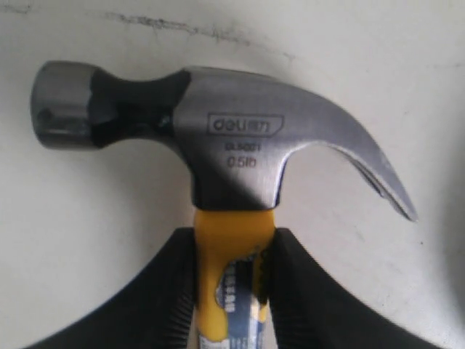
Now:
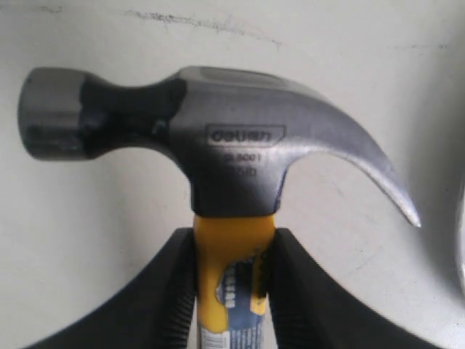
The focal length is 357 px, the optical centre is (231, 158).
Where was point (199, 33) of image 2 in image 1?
[196, 41]
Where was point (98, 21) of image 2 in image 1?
[74, 24]
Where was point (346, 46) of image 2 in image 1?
[374, 62]
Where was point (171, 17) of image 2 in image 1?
[161, 21]
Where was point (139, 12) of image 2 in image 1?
[123, 15]
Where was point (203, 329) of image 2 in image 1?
moved
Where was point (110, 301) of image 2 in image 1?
on the gripper
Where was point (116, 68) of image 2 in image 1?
hidden
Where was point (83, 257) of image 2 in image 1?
[54, 300]
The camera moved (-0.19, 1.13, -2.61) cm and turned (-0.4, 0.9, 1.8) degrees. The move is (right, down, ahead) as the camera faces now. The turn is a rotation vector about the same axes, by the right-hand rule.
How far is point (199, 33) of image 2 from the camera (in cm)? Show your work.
Same point in image 1: (196, 41)
Lens distortion: small
Without the rotation = (196, 41) rotated by (0.4, -0.9, -1.8) degrees = (187, 39)
Disparity in x = 187 - 199 = -12 px
Pixels from centre = 187 - 231 = -44 px
Depth = (focal length × move right - pixels from centre × move ahead) / disparity = (357 × (-0.19) - (-44) × (-2.61)) / (-12) = (-67.83 - 114.84) / (-12) = -182.67 / (-12) = 15.2 cm
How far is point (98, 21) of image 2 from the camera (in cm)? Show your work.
Same point in image 1: (74, 24)
Lens distortion: small
Without the rotation = (74, 24) rotated by (0.4, -0.9, -1.8) degrees = (63, 25)
Disparity in x = 63 - 98 = -35 px
Pixels from centre = 63 - 231 = -168 px
Depth = (focal length × move right - pixels from centre × move ahead) / disparity = (357 × (-0.19) - (-168) × (-2.61)) / (-35) = (-67.83 - 438.48) / (-35) = -506.31 / (-35) = 14.5 cm
